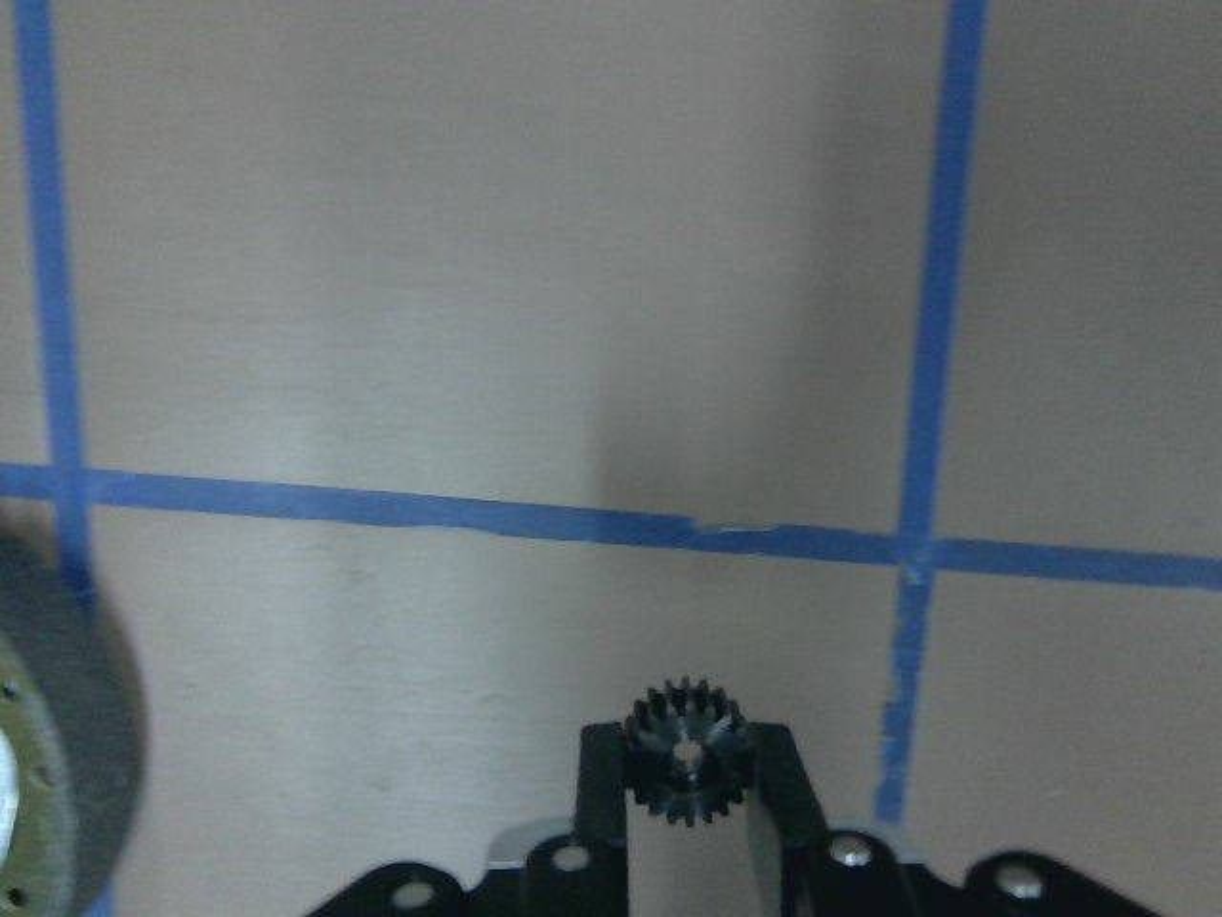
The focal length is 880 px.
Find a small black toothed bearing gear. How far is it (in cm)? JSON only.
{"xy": [690, 736], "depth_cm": 15.1}
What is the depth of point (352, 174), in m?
0.24
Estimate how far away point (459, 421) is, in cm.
25.1
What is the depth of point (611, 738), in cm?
15.1
